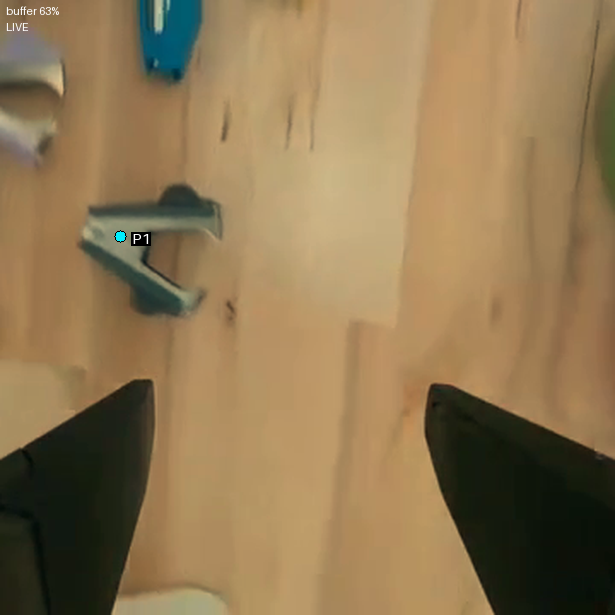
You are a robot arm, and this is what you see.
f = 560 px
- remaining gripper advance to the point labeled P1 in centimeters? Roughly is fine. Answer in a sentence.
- Along where the gripper points, the separation between its tips and the point labeled P1 is 12 centimeters.
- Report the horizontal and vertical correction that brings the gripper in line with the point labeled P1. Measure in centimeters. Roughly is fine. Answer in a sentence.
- Lining up the fingers on the point labeled P1 means moving them 6 centimeters left and 1 centimeter up.
